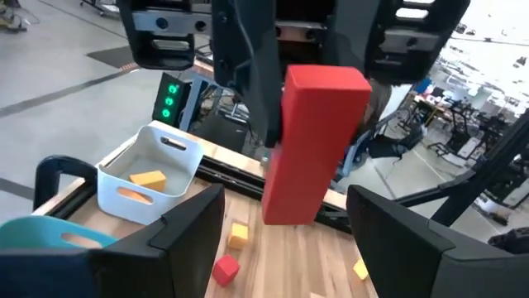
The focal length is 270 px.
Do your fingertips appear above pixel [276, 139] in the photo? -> No.
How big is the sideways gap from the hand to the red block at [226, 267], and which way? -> Left: 7.1 cm.
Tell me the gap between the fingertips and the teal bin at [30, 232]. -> 34.1 cm.
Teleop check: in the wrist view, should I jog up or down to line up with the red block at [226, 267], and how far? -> Down: 24.7 cm.
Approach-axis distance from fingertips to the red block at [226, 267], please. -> 22.3 cm.
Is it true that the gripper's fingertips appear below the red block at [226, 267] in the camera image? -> No.
